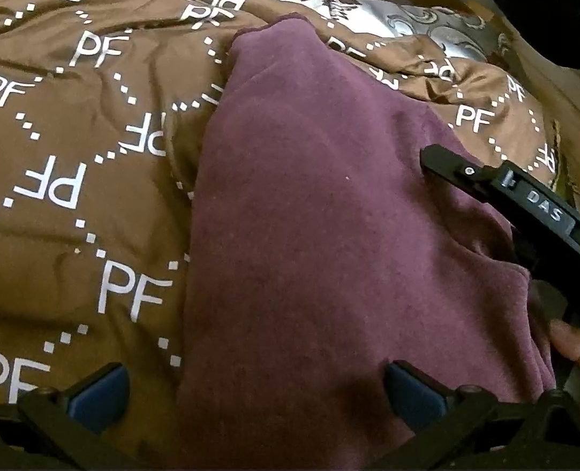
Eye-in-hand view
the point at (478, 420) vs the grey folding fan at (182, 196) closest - not in view
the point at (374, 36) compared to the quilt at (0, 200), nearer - the quilt at (0, 200)
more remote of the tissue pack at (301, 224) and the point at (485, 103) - can't see any tissue pack
